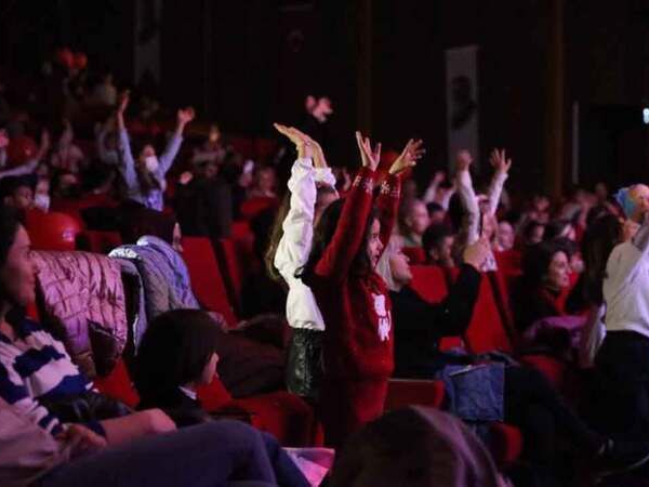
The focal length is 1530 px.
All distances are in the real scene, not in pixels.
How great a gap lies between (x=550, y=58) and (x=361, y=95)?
189 cm

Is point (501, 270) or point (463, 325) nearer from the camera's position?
point (463, 325)

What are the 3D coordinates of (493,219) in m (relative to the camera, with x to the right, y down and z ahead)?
(0.86, -0.12, 7.77)

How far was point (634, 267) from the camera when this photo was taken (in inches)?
223

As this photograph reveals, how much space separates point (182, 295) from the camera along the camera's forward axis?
14.0 ft

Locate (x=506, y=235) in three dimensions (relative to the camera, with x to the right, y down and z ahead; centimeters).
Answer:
(100, -4, 842)

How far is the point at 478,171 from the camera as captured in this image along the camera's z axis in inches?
548

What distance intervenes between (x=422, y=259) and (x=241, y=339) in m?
2.26

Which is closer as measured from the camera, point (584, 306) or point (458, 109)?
point (584, 306)

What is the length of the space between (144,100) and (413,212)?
23.9 ft

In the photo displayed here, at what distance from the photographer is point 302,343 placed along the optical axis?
4.38 meters

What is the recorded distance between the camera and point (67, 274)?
3662 millimetres

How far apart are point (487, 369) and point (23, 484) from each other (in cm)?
273

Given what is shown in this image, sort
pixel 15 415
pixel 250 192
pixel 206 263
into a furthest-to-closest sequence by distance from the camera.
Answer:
pixel 250 192
pixel 206 263
pixel 15 415

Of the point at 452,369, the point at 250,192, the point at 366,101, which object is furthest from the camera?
the point at 366,101

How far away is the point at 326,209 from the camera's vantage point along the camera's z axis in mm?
4153

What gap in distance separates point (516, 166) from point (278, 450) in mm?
11233

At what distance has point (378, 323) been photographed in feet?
13.4

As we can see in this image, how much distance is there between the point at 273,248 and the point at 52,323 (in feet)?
3.77

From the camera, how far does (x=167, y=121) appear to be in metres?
14.6

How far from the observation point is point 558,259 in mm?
6365

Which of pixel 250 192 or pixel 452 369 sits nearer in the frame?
pixel 452 369

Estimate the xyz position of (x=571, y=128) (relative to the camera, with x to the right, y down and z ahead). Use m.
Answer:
(2.37, -1.10, 14.64)
